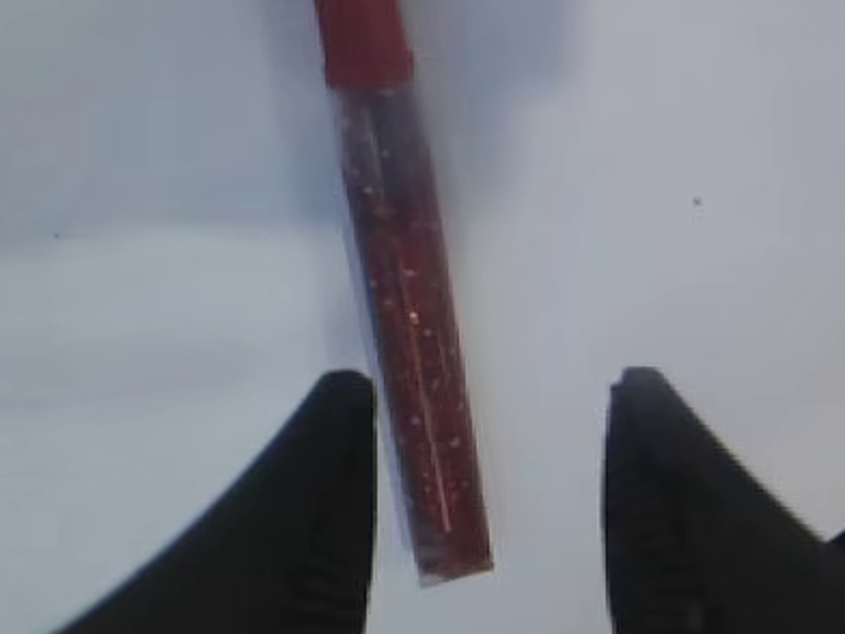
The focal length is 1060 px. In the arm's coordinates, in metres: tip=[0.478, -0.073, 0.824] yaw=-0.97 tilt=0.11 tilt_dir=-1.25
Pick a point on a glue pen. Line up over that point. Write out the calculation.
Glue pen: pixel (393, 236)
Where the gripper would land: (454, 230)
Gap right in the picture ≈ -0.010 m
Gap up in the picture ≈ 0.001 m
Picture right, in the arm's axes = (cos(yaw), sin(yaw)) = (cos(-0.97), sin(-0.97)) = (0.565, -0.825)
Picture up, in the arm's axes = (-sin(yaw), cos(yaw)) = (0.825, 0.565)
Move = gap right · picture right + gap up · picture up = -0.010 · (0.565, -0.825) + 0.001 · (0.825, 0.565) = (-0.005, 0.009) m
New position = tip + move = (0.478, -0.073) + (-0.005, 0.009) = (0.473, -0.064) m
Length of the move = √((-0.005)² + 0.009²) = 0.010 m
Lined up to begin with (within 0.02 m)? 0.010 < 0.02, so yes
